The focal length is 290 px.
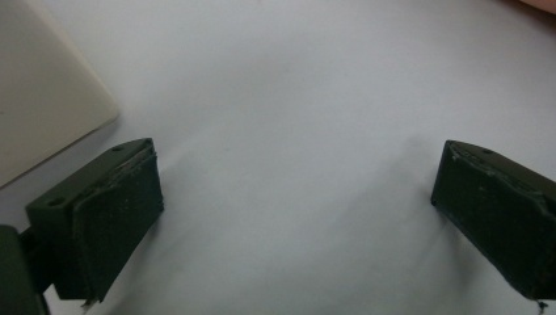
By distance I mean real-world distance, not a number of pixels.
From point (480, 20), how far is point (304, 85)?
0.096 meters

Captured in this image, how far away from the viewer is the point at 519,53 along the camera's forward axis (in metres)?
0.129

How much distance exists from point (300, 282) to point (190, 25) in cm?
11.6

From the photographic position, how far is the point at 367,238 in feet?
0.309

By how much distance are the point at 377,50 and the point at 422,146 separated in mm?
48

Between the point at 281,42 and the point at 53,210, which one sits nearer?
the point at 53,210

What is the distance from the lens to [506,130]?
0.112 m

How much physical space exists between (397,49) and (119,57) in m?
0.121

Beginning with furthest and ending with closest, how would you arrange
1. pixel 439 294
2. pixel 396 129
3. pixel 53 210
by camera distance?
1. pixel 396 129
2. pixel 439 294
3. pixel 53 210

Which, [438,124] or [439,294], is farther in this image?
[438,124]

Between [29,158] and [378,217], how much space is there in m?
0.124

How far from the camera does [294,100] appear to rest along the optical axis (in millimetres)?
114

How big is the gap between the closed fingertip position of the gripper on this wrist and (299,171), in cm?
1.0

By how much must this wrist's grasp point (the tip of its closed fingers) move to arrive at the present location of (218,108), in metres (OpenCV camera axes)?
(-0.033, -0.021, 0.000)

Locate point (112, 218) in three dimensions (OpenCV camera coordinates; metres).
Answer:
(-0.036, 0.013, 0.061)

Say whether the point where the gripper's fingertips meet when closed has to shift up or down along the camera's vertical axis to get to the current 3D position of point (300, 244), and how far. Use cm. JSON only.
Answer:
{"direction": "down", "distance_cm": 2.6}

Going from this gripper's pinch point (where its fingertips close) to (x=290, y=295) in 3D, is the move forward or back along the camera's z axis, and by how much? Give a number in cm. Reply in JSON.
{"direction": "back", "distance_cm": 2.5}

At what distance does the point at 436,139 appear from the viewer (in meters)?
0.109

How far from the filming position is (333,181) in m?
0.101

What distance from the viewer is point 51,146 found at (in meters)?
0.101

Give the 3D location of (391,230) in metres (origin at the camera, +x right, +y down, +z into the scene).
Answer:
(0.038, 0.024, 0.095)

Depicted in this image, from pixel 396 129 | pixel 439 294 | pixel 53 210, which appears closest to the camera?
pixel 53 210

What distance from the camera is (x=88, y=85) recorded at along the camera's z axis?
9.8 cm

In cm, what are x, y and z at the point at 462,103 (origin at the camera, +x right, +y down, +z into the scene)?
(7.6, -2.3, 11.7)

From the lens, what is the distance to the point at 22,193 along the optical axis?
9.6 centimetres

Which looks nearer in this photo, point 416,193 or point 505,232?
point 505,232

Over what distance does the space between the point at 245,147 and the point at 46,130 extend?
69 mm
